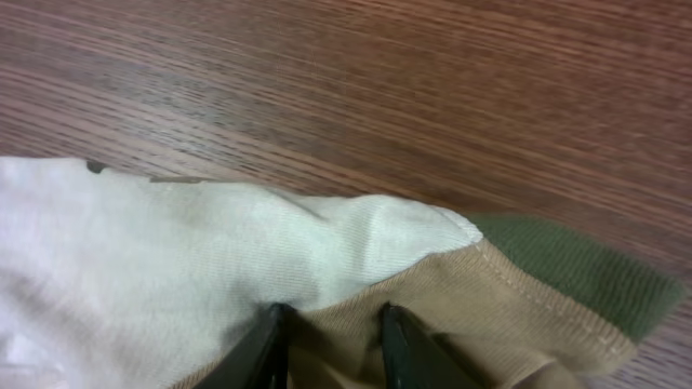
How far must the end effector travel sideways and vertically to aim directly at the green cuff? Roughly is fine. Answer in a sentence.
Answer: Pointing the fingers straight at the green cuff calls for a shift of 7cm to the right and 1cm up.
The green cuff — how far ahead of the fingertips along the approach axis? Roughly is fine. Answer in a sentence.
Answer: Measured along the approach axis, the fingertips are short of the green cuff by 1cm.
